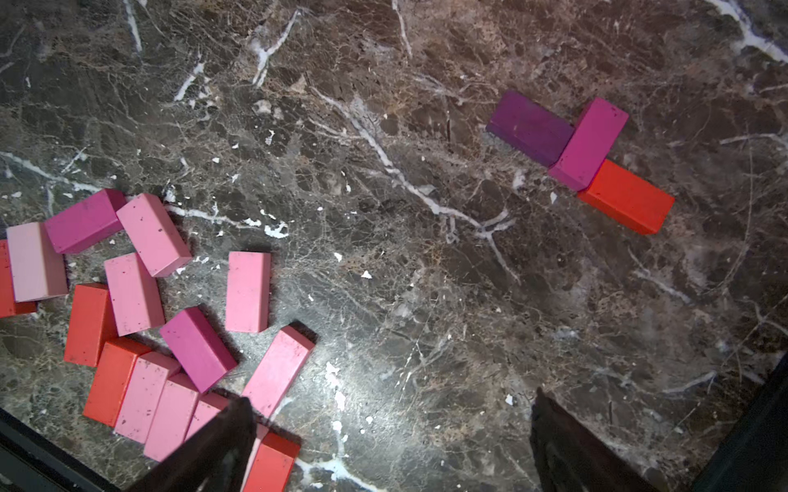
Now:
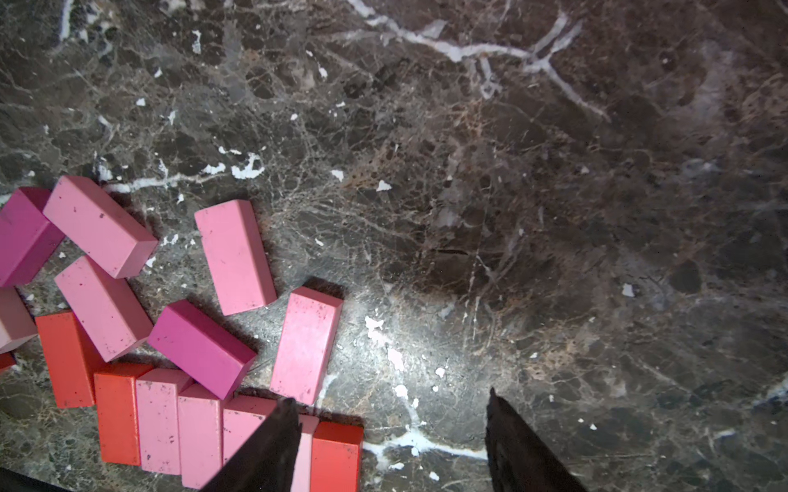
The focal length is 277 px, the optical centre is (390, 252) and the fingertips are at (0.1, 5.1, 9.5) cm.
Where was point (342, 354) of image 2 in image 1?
[301, 385]
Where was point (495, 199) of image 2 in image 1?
[438, 309]
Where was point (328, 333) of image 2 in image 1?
[297, 367]
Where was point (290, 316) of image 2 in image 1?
[274, 346]
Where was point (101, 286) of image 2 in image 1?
[139, 279]
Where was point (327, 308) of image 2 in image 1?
[302, 349]
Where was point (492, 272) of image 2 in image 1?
[423, 358]
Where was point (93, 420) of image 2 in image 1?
[83, 377]
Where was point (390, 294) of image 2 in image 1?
[349, 351]
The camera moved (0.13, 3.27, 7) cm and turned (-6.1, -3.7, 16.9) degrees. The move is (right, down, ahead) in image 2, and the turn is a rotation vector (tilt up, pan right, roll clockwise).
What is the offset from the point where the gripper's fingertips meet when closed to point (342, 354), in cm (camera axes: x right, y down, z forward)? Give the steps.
Same point in image 1: (301, 385)
Lens distortion: small, but non-square pixels can throw off triangulation
Depth by eye ≈ 17.9 cm
Right of the camera ≈ -3.1 cm
Down from the camera ≈ 6.2 cm
Offset = (right, down, depth) − fingertips = (-3.1, 6.2, 17.9) − (0.1, 5.1, 9.5) = (-3.2, 1.1, 8.4) cm
Is that point where the fingertips would close? no
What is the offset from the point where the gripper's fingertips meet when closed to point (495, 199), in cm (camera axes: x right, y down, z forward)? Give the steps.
Same point in image 1: (438, 309)
Lens distortion: small, but non-square pixels can throw off triangulation
Depth by eye ≈ 15.9 cm
Right of the camera ≈ 6.0 cm
Down from the camera ≈ -2.8 cm
Offset = (right, down, depth) − fingertips = (6.0, -2.8, 15.9) − (0.1, 5.1, 9.5) = (5.9, -7.9, 6.4) cm
Is that point where the fingertips would close? no
